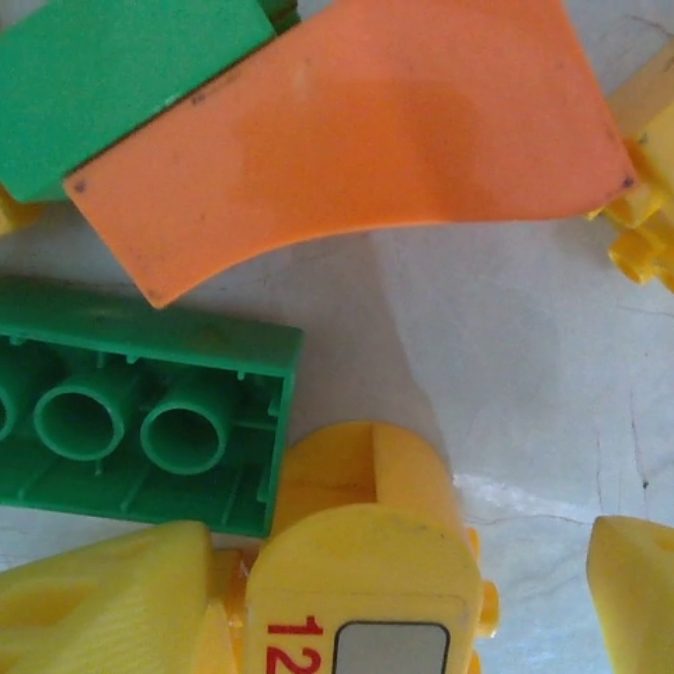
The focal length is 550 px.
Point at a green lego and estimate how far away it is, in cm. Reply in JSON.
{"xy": [187, 434], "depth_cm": 9.2}
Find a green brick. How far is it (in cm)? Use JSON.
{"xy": [84, 70], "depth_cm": 6.4}
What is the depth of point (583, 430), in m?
0.117
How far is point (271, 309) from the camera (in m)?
0.105
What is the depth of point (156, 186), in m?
0.067
